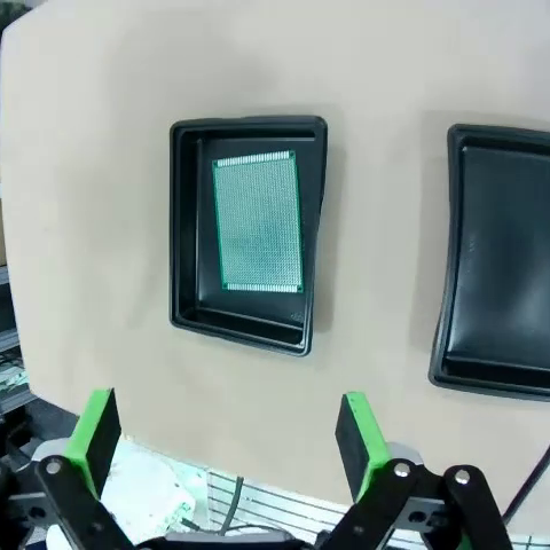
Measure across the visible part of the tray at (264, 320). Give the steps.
Real span ≈ 18.9 cm
Opposite edges: (248, 118), (248, 344)
Apparent span = 344 - 118 = 226 px
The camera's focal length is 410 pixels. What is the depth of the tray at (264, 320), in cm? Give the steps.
Depth = focal length * real span / apparent span = 410 * 18.9 / 226 = 34.3 cm
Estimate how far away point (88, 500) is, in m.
0.083
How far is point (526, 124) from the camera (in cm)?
22.4
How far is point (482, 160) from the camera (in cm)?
24.9
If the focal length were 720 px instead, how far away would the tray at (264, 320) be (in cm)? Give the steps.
Depth = focal length * real span / apparent span = 720 * 18.9 / 226 = 60.2 cm
